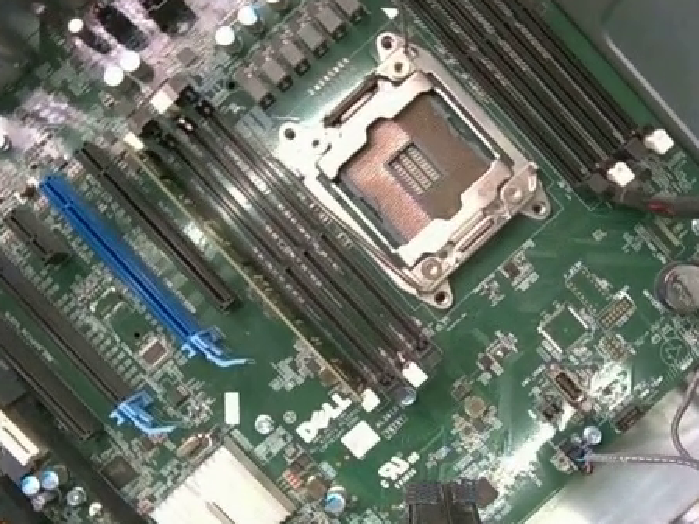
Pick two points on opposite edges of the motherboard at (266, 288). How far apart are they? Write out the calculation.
Actual span: about 30.7 cm
Edges: (31, 501), (566, 19)
Apparent span = sqrt((566 - 31)^2 + (501 - 19)^2) = 720 px
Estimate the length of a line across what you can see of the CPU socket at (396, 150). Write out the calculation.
Actual span: about 8.3 cm
Edges: (348, 98), (483, 245)
Apparent span = sqrt((483 - 348)^2 + (245 - 98)^2) = 200 px
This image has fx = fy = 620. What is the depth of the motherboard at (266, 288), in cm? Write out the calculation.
Depth = focal length * actual span / apparent span = 620 * 30.7 / 720 = 26.4 cm
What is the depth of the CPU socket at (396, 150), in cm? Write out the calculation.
Depth = focal length * actual span / apparent span = 620 * 8.3 / 200 = 25.7 cm
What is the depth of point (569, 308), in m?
0.263
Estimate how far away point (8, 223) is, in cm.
25.0
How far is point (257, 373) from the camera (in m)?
0.264
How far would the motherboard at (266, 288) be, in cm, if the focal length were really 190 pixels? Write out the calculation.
Depth = focal length * actual span / apparent span = 190 * 30.7 / 720 = 8.1 cm
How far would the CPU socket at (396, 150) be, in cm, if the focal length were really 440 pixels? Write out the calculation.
Depth = focal length * actual span / apparent span = 440 * 8.3 / 200 = 18.3 cm
